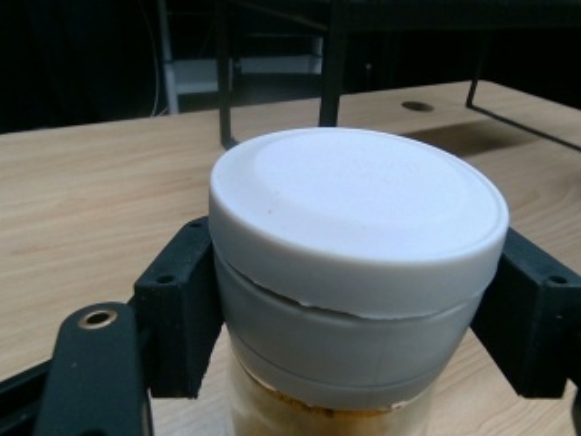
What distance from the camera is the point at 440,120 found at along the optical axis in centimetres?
48.1

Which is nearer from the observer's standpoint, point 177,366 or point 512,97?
point 177,366

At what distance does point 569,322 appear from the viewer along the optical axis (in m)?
0.069

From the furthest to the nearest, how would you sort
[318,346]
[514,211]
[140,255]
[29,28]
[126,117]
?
[126,117]
[29,28]
[514,211]
[140,255]
[318,346]

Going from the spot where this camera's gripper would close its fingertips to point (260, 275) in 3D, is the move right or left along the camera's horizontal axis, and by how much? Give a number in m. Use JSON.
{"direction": "left", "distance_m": 0.018}

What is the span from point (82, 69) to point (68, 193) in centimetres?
174.8

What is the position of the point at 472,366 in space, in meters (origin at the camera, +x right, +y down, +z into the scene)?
(0.086, 0.070, 0.183)

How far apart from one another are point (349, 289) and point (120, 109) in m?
2.045

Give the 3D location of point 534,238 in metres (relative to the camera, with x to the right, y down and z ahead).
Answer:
(0.174, 0.015, 0.275)

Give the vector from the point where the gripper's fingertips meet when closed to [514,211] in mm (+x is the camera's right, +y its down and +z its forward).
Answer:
(165, -13, 193)

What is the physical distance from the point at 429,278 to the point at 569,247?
0.271m

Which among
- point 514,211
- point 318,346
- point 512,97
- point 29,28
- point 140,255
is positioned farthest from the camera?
point 29,28

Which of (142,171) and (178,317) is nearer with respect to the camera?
(178,317)

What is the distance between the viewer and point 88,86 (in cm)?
178.2

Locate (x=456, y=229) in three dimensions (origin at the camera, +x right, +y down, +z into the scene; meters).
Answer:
(0.028, 0.002, 0.065)

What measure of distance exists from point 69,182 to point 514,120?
512 millimetres

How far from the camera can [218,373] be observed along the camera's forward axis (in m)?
0.175

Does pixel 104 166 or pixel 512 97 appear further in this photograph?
pixel 512 97

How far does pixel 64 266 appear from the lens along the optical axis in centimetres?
22.7

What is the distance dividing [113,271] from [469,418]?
0.194 metres

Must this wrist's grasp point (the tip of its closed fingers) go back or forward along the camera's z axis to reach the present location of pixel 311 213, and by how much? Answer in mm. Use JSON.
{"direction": "back", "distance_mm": 48}

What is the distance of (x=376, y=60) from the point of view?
1.109 m

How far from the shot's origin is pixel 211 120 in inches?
17.14

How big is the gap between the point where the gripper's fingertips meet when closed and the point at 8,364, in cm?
15.8

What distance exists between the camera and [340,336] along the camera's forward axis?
65 mm

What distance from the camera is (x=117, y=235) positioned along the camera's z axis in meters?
0.253

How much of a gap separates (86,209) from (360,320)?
0.264m
